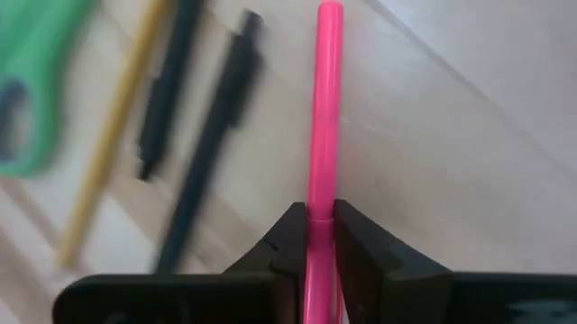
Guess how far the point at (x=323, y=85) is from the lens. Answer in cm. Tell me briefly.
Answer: Looks like 8.9 centimeters.
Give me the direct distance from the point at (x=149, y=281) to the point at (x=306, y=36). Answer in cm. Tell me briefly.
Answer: The distance is about 8.3 centimeters.
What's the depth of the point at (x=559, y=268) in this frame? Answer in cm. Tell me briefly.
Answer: The camera is 8.8 centimeters from the point at (x=559, y=268).
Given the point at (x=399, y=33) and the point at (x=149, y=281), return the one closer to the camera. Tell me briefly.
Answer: The point at (x=149, y=281), it seems.
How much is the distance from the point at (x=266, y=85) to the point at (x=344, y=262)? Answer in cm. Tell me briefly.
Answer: About 6.0 centimeters.
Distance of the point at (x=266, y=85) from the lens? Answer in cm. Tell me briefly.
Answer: It's about 9.7 centimeters away.
